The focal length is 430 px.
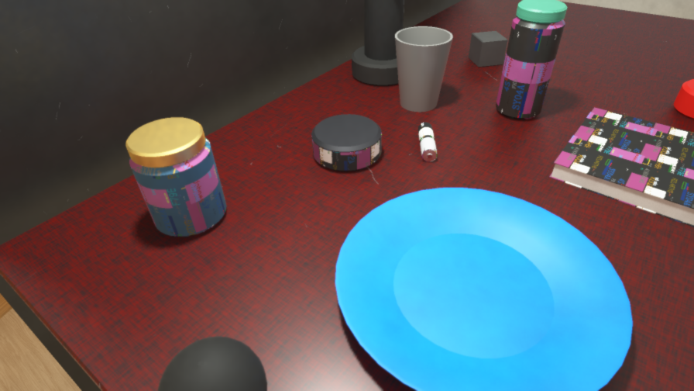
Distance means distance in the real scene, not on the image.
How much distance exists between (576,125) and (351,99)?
12.43 inches

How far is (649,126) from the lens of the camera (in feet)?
1.749

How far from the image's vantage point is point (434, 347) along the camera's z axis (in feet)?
1.067

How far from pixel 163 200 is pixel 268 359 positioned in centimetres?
17.7

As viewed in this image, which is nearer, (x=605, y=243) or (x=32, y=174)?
(x=605, y=243)

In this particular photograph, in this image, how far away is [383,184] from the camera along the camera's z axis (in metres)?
0.492

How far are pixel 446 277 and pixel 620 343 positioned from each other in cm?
13.3

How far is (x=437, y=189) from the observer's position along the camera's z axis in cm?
44.6

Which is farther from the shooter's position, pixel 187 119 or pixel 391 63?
pixel 391 63

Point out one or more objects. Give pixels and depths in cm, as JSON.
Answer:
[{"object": "can", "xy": [346, 143], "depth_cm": 49.7}, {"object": "cube", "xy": [487, 49], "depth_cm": 71.9}, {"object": "cup", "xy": [421, 65], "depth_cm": 57.1}, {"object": "jar", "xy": [176, 175], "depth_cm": 38.5}]

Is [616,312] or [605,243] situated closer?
[616,312]

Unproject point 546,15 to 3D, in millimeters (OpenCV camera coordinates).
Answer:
(233, -210, 506)

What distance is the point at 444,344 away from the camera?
328mm

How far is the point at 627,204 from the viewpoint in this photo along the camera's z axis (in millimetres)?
452

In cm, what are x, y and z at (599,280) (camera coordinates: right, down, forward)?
(20.6, 6.9, 35.4)

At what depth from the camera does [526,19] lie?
20.42 inches

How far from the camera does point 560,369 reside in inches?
11.80

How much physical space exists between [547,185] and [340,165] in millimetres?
233
